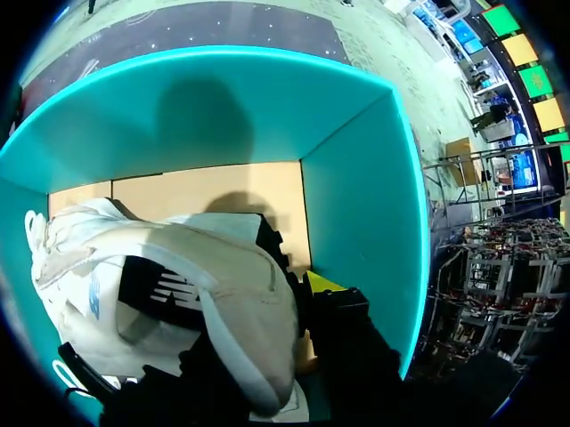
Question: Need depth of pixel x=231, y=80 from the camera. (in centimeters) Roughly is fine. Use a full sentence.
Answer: Relative to the camera, pixel x=231, y=80 sits at a depth of 6cm.

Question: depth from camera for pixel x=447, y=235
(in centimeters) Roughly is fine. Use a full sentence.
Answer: The camera sees pixel x=447, y=235 at a depth of 159cm.

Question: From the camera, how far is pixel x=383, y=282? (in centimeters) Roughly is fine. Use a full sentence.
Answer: Pixel x=383, y=282 sits 10cm from the camera.

